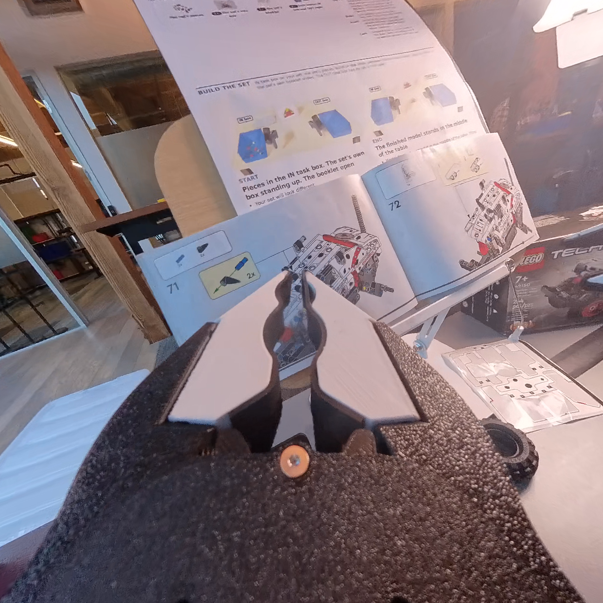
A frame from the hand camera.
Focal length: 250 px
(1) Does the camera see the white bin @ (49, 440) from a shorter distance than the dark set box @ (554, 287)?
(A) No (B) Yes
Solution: (A) No
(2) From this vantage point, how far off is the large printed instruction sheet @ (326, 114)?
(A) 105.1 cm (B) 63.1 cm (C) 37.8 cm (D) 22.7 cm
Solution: (D) 22.7 cm
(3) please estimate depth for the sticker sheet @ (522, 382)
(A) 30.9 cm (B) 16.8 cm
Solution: (A) 30.9 cm
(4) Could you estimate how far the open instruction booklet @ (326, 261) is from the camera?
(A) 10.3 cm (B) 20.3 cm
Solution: (B) 20.3 cm
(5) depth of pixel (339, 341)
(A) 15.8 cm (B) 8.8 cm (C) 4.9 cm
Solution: (B) 8.8 cm
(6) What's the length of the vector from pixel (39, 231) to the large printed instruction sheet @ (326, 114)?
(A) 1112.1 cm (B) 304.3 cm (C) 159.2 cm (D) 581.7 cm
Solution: (D) 581.7 cm
